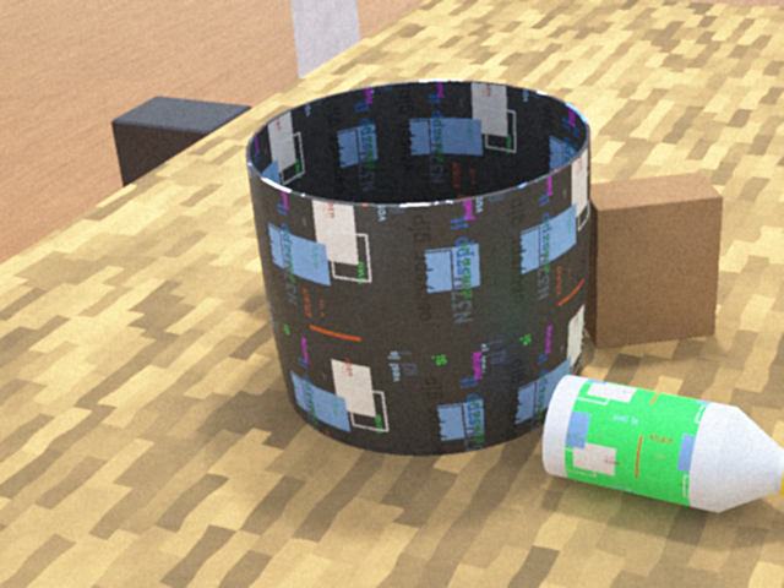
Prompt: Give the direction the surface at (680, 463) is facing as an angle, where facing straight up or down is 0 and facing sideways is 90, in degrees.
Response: 68 deg.

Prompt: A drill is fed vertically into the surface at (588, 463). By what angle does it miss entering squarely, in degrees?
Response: 87 deg.

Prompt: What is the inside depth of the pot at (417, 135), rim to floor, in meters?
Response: 0.188 m.

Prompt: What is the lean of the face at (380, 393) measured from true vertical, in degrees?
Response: 4 deg.

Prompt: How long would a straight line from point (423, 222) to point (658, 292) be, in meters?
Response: 0.265 m.

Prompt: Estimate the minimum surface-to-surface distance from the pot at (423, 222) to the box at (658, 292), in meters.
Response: 0.010 m.

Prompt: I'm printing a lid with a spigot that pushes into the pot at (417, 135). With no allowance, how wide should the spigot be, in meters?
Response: 0.237 m.

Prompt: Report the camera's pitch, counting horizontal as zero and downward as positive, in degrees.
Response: 28 deg.

